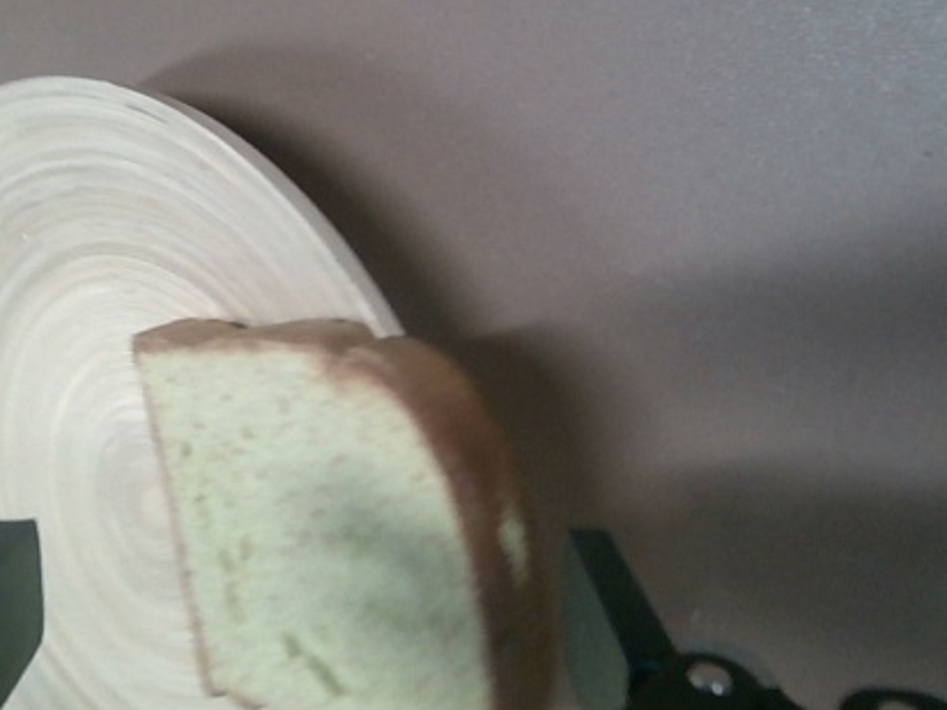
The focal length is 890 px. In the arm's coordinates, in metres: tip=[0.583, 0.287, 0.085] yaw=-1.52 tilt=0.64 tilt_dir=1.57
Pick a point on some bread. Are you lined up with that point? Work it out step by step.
Bread: at (359, 559)
Where the gripper would land if lowered vertically: (407, 497)
Offset right in the picture: about -0.018 m
Offset up in the picture: about -0.022 m
Picture right, in the arm's axes = (cos(yaw), sin(yaw)) = (cos(-1.52), sin(-1.52)) = (0.051, -0.999)
Picture up, in the arm's axes = (-sin(yaw), cos(yaw)) = (0.999, 0.051)
Move = offset right * picture right + offset up * picture up = -0.018 * (0.051, -0.999) + (-0.022) * (0.999, 0.051) = (-0.023, 0.017) m
New position = tip + move = (0.583, 0.287) + (-0.023, 0.017) = (0.560, 0.304) m
Length of the move = sqrt((-0.023)^2 + 0.017^2) = 0.029 m
Lined up (within 0.02 m)? 0.029 >= 0.02, so no
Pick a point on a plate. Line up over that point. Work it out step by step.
Plate: at (70, 214)
Where the gripper would land if lowered vertically: (407, 497)
Offset right in the picture: about -0.163 m
Offset up in the picture: about 0.052 m
Picture right, in the arm's axes = (cos(yaw), sin(yaw)) = (cos(-1.52), sin(-1.52)) = (0.051, -0.999)
Picture up, in the arm's axes = (-sin(yaw), cos(yaw)) = (0.999, 0.051)
Move = offset right * picture right + offset up * picture up = -0.163 * (0.051, -0.999) + 0.052 * (0.999, 0.051) = (0.044, 0.165) m
New position = tip + move = (0.583, 0.287) + (0.044, 0.165) = (0.627, 0.452) m
Length of the move = sqrt(0.044^2 + 0.165^2) = 0.171 m
Lined up before the move (within 0.02 m)? 0.171 >= 0.02, so no
